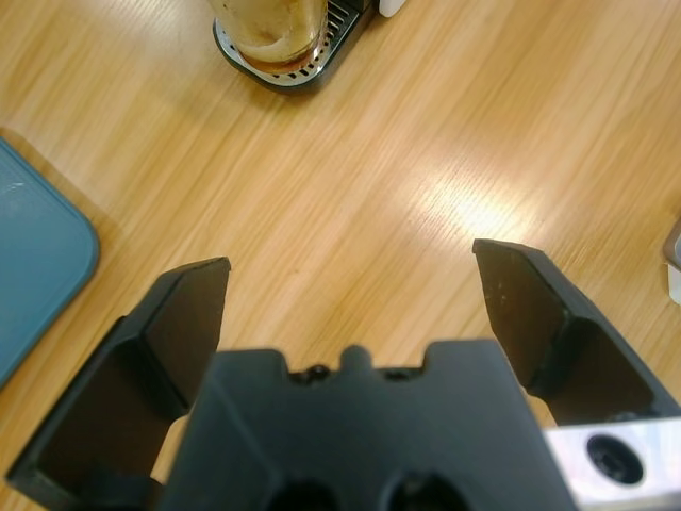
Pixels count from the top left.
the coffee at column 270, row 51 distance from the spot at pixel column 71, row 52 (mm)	176
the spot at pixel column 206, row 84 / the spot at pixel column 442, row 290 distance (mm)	234
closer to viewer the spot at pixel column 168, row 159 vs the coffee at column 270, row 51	coffee at column 270, row 51
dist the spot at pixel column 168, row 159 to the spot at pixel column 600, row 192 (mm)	329
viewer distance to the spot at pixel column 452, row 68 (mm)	238
